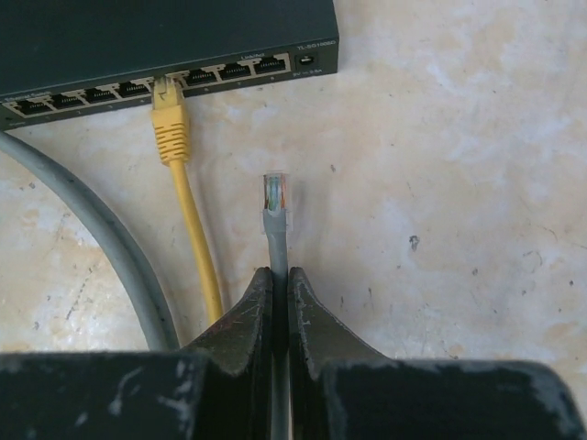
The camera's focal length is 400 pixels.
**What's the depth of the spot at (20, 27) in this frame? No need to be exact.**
16 cm

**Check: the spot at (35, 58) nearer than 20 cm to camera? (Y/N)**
Y

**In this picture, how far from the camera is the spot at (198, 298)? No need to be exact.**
16 cm

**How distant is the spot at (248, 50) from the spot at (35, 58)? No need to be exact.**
9 cm

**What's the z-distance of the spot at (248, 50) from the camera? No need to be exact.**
15 cm

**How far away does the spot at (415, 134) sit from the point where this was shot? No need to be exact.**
17 cm

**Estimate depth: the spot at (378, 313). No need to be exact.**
15 cm

